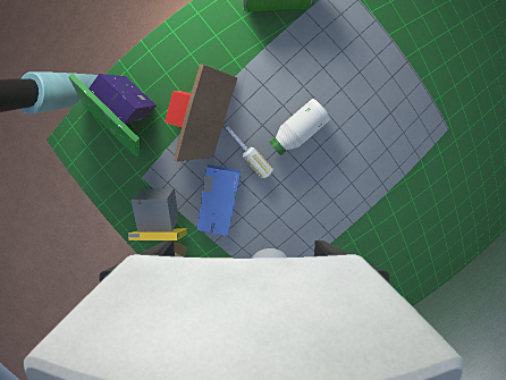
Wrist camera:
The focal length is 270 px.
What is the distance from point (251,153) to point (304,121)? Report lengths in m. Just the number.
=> 0.104
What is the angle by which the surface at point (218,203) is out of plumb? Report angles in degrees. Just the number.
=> 90
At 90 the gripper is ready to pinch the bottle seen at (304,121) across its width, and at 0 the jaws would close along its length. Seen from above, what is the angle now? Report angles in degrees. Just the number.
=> 42
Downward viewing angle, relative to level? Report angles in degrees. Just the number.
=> 70
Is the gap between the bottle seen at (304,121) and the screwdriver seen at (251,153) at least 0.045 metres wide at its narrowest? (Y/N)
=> N.
